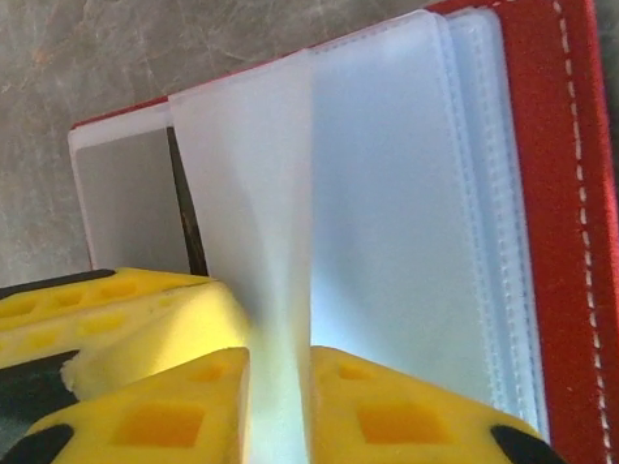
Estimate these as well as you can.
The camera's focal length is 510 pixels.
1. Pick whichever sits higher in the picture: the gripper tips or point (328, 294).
Point (328, 294)
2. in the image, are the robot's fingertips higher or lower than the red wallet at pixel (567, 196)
Lower
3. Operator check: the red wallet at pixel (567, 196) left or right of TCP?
Right
